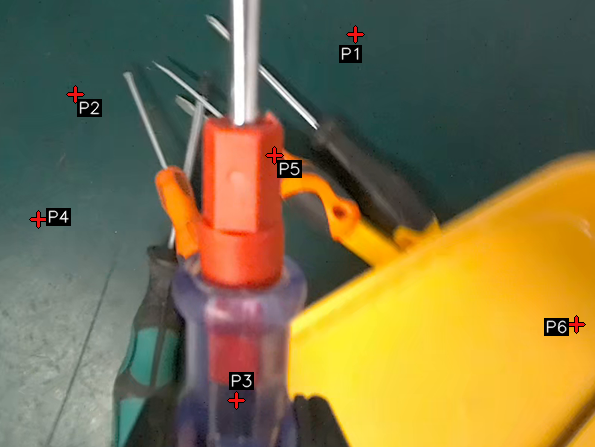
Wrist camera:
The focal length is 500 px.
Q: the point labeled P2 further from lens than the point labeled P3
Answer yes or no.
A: yes
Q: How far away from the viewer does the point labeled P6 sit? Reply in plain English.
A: Its depth is about 31.0 cm.
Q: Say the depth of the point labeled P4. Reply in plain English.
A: Close to 30.6 cm.
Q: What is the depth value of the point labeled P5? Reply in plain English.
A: Around 7.4 cm.
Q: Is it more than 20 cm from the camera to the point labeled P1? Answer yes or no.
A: yes
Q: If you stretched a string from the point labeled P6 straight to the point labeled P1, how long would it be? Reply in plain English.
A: My estimate is 19.8 cm.
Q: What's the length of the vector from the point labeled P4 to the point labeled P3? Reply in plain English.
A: Best guess: 28.0 cm.
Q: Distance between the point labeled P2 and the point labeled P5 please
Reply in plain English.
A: ~29.3 cm
